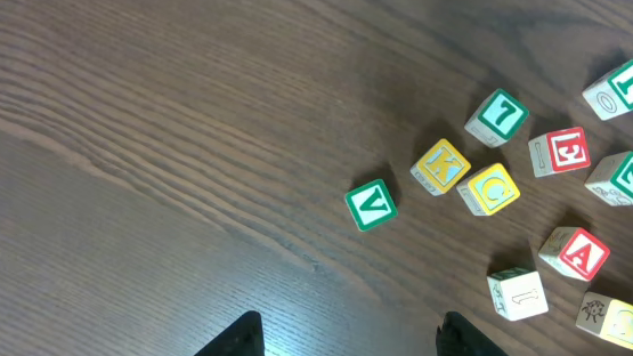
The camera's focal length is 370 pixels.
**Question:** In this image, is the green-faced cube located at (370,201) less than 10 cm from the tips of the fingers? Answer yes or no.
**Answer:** No

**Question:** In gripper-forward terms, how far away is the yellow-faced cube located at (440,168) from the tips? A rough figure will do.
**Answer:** Around 7 in

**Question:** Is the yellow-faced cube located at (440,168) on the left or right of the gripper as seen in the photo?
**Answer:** Right

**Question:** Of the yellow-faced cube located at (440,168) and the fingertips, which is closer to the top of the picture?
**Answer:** The yellow-faced cube located at (440,168)

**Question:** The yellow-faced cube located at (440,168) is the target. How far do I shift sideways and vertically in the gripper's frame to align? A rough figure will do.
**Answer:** 3 in right, 1 in down

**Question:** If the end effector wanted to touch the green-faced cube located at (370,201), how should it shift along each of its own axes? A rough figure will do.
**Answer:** 1 in right, 2 in down, 7 in forward

